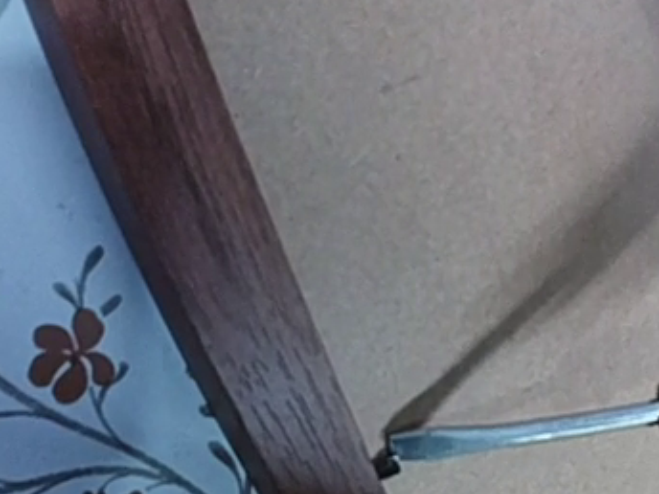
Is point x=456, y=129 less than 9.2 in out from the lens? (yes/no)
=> Yes
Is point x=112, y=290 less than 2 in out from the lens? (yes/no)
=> No
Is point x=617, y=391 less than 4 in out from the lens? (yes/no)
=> No
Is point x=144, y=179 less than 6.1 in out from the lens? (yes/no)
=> Yes
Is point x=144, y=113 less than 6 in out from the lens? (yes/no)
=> Yes
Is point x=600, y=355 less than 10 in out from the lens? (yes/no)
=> Yes
